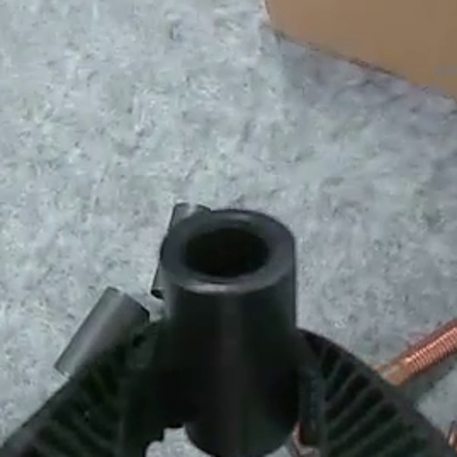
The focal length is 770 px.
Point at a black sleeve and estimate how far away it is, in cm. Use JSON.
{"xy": [230, 318], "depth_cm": 11.2}
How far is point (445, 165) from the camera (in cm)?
27.7
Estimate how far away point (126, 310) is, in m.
0.263
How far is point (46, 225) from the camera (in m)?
0.295
